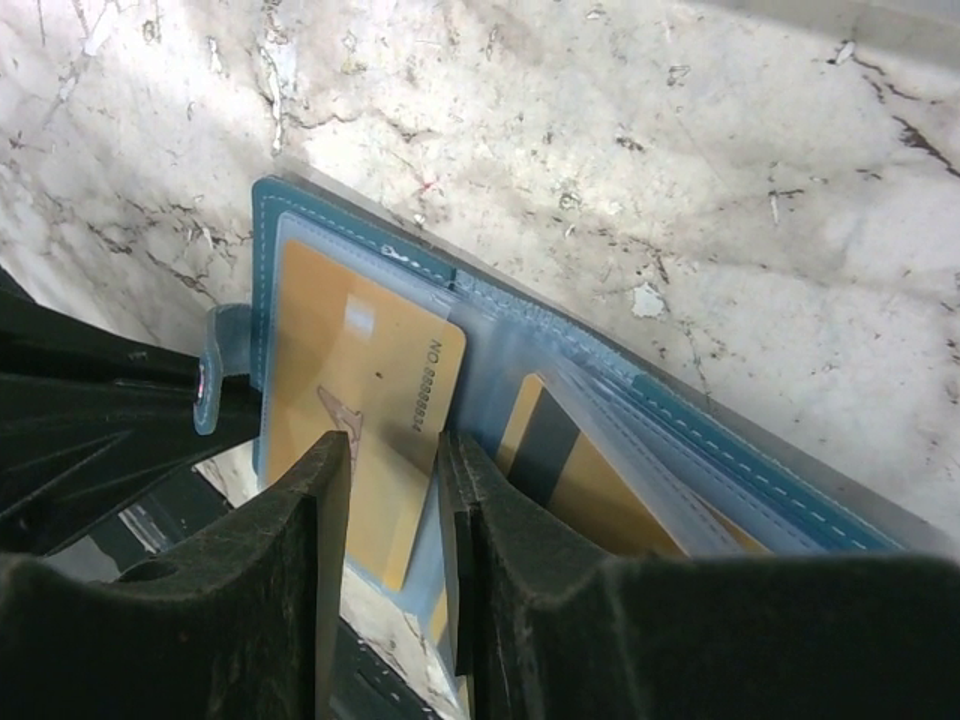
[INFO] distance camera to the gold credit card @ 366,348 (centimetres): 16
